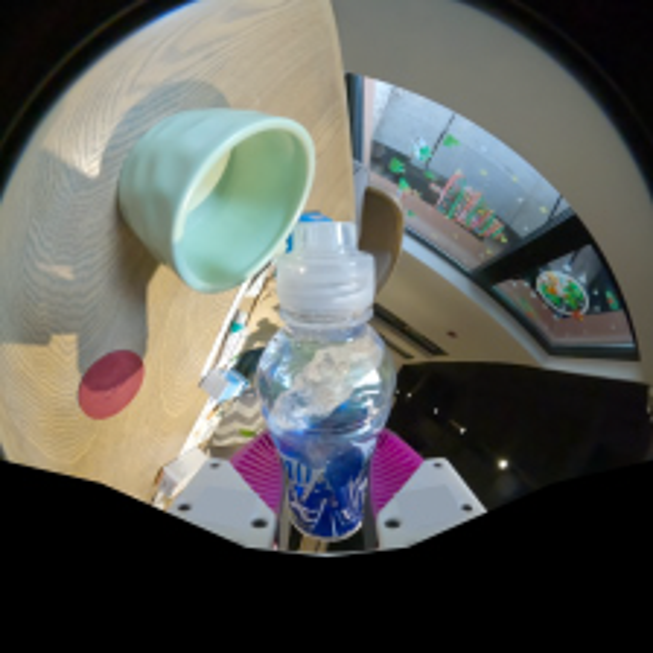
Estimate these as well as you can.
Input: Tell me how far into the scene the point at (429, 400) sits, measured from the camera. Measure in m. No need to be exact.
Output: The camera is 4.26 meters from the point at (429, 400).
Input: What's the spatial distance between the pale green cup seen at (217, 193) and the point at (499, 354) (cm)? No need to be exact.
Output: Estimated: 270 centimeters.
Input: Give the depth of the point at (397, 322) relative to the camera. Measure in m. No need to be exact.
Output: Looks like 4.43 meters.
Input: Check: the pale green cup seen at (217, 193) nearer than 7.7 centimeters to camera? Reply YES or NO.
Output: NO.
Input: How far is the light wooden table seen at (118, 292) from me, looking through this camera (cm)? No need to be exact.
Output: Somewhere near 14 centimeters.
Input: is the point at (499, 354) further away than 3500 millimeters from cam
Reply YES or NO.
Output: NO.
